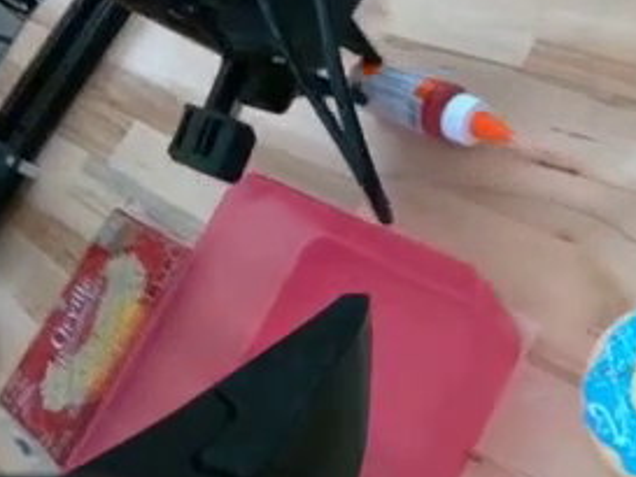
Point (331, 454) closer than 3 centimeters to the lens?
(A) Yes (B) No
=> B
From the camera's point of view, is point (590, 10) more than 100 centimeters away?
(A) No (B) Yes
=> A
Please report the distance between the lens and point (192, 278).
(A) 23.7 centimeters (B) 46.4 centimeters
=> B
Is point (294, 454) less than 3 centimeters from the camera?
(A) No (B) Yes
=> A
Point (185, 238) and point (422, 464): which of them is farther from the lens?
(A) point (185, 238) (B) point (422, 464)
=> A
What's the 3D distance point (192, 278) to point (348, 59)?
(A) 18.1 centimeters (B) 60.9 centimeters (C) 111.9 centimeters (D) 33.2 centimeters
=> A
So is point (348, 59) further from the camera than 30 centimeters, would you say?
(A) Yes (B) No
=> A
